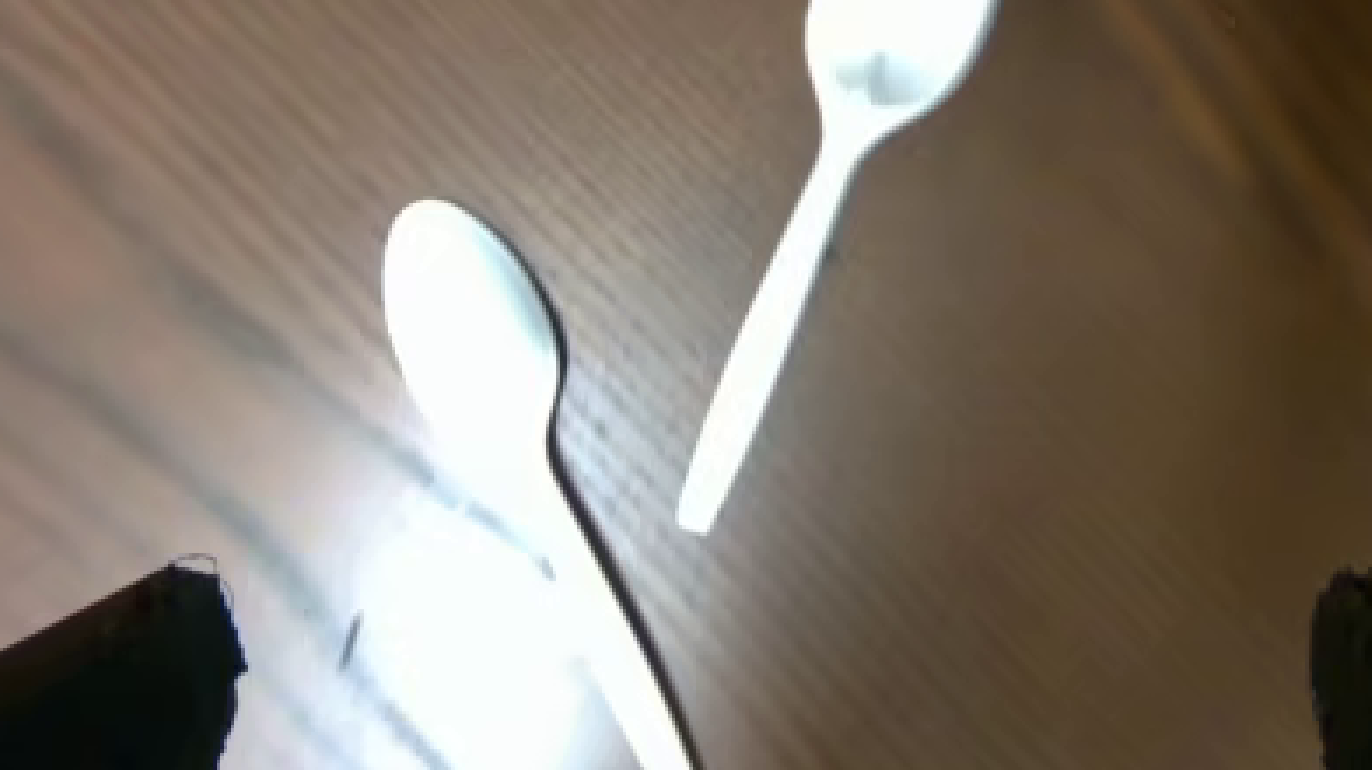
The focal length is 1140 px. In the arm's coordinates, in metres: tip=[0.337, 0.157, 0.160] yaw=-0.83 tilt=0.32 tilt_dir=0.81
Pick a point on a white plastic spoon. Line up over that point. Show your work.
White plastic spoon: pixel (904, 5)
Where the gripper would land: (775, 280)
Offset right in the picture ≈ 0.028 m
Offset up in the picture ≈ 0.064 m
Picture right, in the arm's axes = (cos(yaw), sin(yaw)) = (cos(-0.83), sin(-0.83)) = (0.675, -0.738)
Picture up, in the arm's axes = (-sin(yaw), cos(yaw)) = (0.738, 0.675)
Move = offset right × picture right + offset up × picture up = 0.028 × (0.675, -0.738) + 0.064 × (0.738, 0.675) = (0.066, 0.023) m
New position = tip + move = (0.337, 0.157) + (0.066, 0.023) = (0.403, 0.180) m
Distance to move = √(0.066² + 0.023²) = 0.070 m
Already lined up (within 0.02 m)? 0.070 ≥ 0.02, so no
